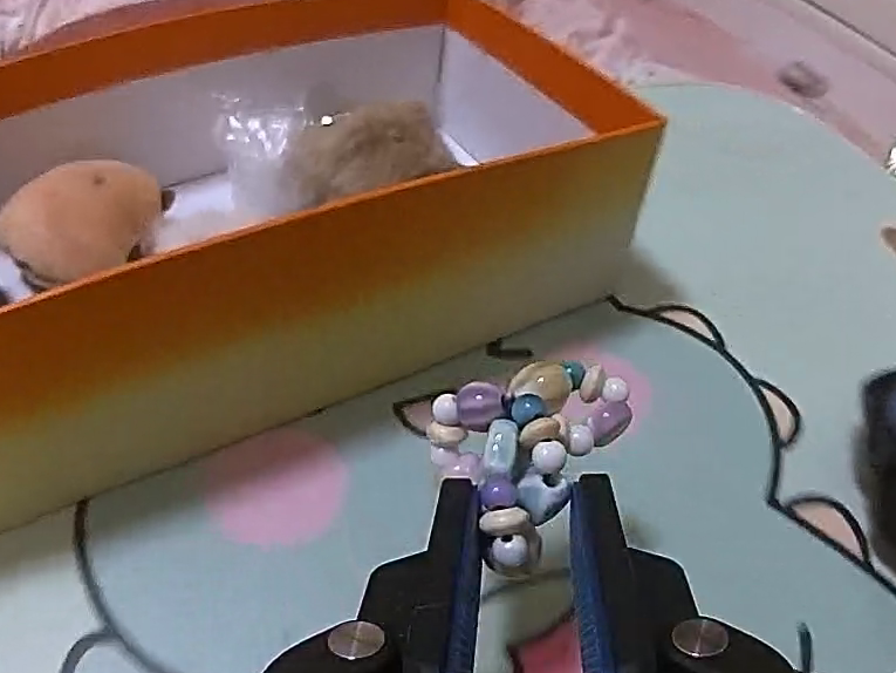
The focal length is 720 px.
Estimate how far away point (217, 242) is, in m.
0.131
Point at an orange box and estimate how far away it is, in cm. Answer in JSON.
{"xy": [245, 314], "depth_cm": 14.6}
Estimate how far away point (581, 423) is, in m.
0.132
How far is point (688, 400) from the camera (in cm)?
21.1
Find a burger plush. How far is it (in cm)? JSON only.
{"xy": [87, 221], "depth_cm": 18.7}
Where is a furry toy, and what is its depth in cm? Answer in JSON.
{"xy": [368, 150], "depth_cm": 21.4}
